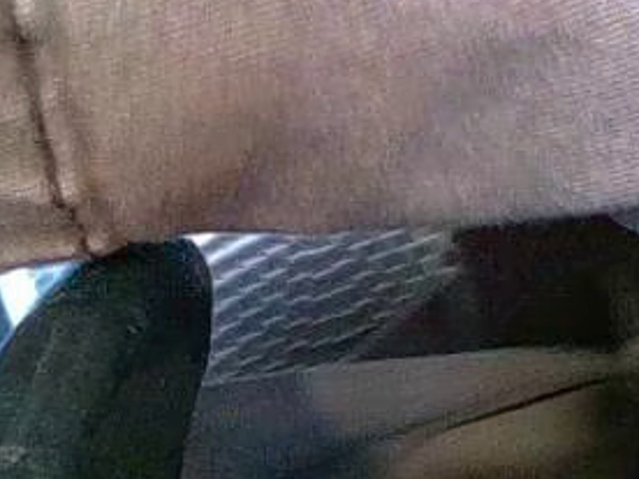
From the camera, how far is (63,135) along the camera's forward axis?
7.4 cm

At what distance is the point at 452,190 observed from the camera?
0.081m

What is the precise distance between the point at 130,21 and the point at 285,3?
0.46 inches

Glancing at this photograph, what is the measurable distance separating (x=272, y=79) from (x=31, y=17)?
0.060 ft

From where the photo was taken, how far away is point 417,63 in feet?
0.248

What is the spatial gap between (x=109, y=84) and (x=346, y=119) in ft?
0.061

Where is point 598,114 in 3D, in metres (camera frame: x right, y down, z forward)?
(0.024, -0.011, 0.081)

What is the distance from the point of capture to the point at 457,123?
0.079 metres

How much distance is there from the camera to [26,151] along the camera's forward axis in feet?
0.246

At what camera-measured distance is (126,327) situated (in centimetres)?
7.5

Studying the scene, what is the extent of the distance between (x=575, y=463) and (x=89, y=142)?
0.249ft

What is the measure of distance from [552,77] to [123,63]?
0.035 meters

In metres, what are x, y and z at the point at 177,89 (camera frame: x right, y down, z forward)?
(-0.011, -0.011, 0.072)

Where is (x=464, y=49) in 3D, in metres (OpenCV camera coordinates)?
(0.012, -0.016, 0.076)

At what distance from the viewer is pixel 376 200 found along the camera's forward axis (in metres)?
0.081

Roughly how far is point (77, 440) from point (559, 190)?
45 millimetres

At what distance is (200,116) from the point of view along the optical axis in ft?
0.241

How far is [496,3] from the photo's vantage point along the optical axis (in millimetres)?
75
